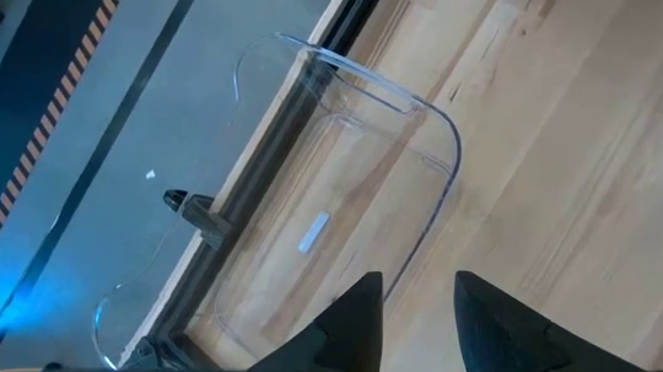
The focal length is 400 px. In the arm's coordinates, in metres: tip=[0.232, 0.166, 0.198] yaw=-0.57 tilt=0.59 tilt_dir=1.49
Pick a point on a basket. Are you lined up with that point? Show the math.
Basket: pixel (348, 182)
Where the gripper would land: (484, 290)
Gap right in the image ≈ -0.112 m
Gap up in the image ≈ 0.092 m
Image right, in the arm's axes = (cos(yaw), sin(yaw)) = (cos(-0.57), sin(-0.57)) = (0.842, -0.540)
Image up, in the arm's axes = (-sin(yaw), cos(yaw)) = (0.540, 0.842)
Move = gap right × image right + gap up × image up = -0.112 × (0.842, -0.540) + 0.092 × (0.540, 0.842) = (-0.045, 0.138) m
Target = tip + move = (0.232, 0.166) + (-0.045, 0.138) = (0.187, 0.304) m
Length of the move = √((-0.045)² + 0.138²) = 0.145 m
Lined up (within 0.02 m)? 0.145 ≥ 0.02, so no
